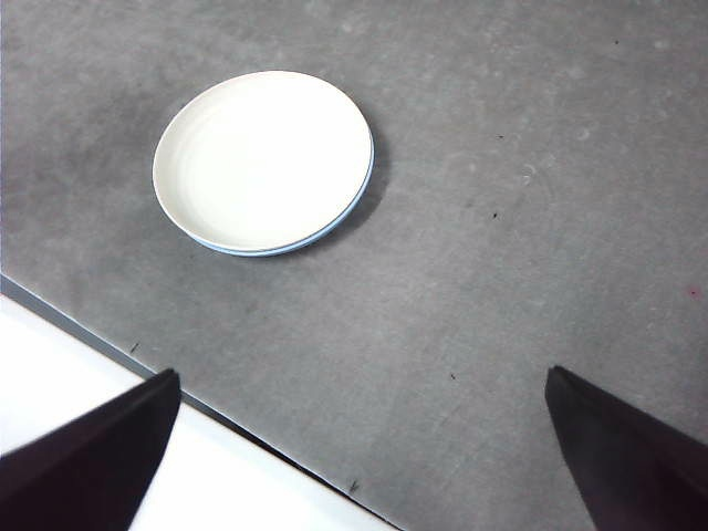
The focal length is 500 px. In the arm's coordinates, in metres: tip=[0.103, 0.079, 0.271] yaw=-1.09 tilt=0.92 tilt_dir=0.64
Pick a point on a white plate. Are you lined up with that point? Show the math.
White plate: at (262, 162)
Spot straight below the gripper: (437, 496)
Error right in the picture ≈ -0.147 m
Error up in the picture ≈ 0.295 m
Picture right, in the arm's axes = (cos(yaw), sin(yaw)) = (cos(-1.09), sin(-1.09)) = (0.462, -0.887)
Picture up, in the arm's axes = (-sin(yaw), cos(yaw)) = (0.887, 0.462)
Move = error right × picture right + error up × picture up = -0.147 × (0.462, -0.887) + 0.295 × (0.887, 0.462) = (0.194, 0.267) m
New position = tip + move = (0.103, 0.079) + (0.194, 0.267) = (0.297, 0.346) m
Distance to move = √(0.194² + 0.267²) = 0.330 m
Lined up (within 0.02 m)? 0.330 ≥ 0.02, so no
